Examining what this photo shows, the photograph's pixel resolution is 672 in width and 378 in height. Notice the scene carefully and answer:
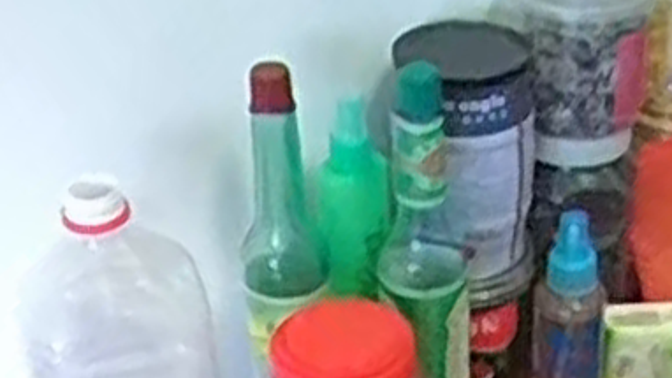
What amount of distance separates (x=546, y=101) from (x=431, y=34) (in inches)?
3.12

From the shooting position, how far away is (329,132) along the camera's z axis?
691 millimetres

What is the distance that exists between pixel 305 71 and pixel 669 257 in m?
0.281

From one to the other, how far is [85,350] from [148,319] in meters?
0.037

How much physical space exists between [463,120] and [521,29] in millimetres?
92

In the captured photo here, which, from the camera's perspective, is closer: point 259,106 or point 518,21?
point 259,106

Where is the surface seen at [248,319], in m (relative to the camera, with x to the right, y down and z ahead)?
(-0.047, 0.070, 0.694)

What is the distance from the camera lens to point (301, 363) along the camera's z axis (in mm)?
630

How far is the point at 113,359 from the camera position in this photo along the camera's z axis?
0.662 metres

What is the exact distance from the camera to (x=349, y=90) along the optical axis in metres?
0.688

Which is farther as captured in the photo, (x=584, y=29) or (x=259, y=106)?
(x=584, y=29)

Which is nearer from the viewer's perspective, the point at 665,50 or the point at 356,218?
the point at 356,218

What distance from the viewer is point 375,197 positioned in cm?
69.6

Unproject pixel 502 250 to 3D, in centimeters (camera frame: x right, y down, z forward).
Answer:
(9.4, 3.5, 72.7)

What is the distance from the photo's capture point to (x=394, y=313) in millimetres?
649

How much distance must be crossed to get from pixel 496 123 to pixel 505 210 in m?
0.054

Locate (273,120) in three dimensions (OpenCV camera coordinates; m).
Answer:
(-0.031, -0.034, 0.643)

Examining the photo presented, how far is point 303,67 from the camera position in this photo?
689 mm

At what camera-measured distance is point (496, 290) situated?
73.5cm

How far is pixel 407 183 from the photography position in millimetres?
649

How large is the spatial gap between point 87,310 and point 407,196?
0.566 ft
